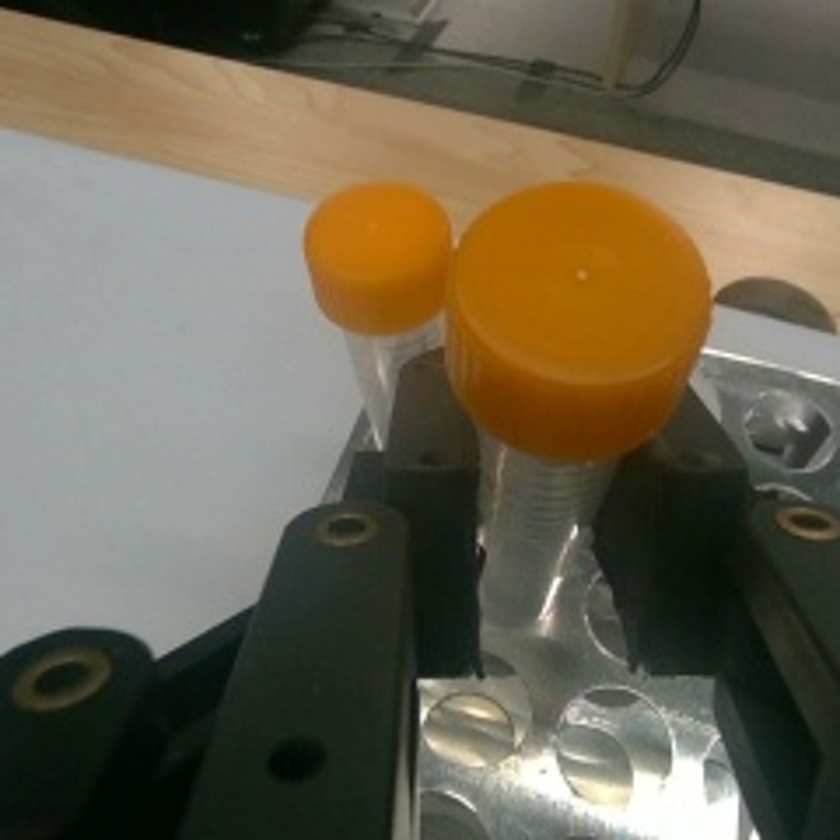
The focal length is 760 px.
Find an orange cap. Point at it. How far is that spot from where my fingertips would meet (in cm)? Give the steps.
Where the fingertips would meet: at (538, 464), depth ≈ 11.2 cm
Orange cap: at (379, 236), depth ≈ 10.5 cm
Ahead = object depth − fingertip depth = 10.5 − 11.2 = -0.7 cm
Right of the fingertips ≈ -2.2 cm
Down from the fingertips ≈ -3.2 cm
Straight-line distance = √(ahead² + right² + down²) = √((-0.7)² + (-2.2)² + (-3.2)²) = 3.9 cm
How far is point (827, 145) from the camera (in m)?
1.464
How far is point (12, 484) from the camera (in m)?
0.225
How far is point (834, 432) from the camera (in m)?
0.157
